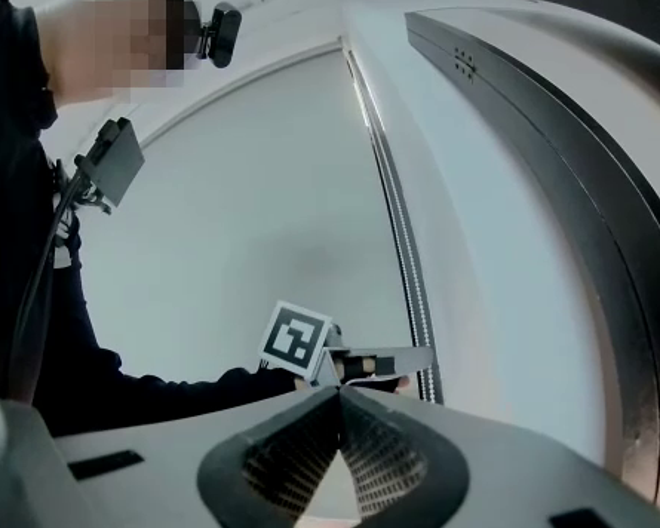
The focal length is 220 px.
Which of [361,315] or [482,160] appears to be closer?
[482,160]

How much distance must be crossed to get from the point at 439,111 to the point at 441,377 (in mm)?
381

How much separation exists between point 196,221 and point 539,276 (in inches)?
32.31

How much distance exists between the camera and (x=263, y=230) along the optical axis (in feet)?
1.889

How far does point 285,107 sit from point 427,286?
0.820m

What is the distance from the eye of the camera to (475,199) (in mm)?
165

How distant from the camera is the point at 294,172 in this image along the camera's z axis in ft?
2.022

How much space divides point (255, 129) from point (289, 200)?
0.416 metres

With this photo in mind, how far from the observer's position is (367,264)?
463 mm

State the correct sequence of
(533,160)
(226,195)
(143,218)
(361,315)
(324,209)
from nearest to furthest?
(533,160) → (361,315) → (324,209) → (226,195) → (143,218)

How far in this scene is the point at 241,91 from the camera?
3.092ft

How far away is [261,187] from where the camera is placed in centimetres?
63.5

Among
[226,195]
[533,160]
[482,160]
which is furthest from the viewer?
[226,195]

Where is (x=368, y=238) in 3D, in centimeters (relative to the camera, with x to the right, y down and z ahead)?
(8.4, -5.7, 48.3)

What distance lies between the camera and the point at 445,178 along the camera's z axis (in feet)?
0.606

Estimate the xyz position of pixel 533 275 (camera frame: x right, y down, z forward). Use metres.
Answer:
(0.146, 0.006, 0.127)

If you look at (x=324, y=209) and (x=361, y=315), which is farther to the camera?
(x=324, y=209)

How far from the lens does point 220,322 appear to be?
1.713 ft

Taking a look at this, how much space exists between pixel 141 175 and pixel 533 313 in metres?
1.538

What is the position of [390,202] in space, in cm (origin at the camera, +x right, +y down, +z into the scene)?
(13.4, -13.9, 48.4)

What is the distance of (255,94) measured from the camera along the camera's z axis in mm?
880

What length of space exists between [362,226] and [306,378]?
0.372 meters
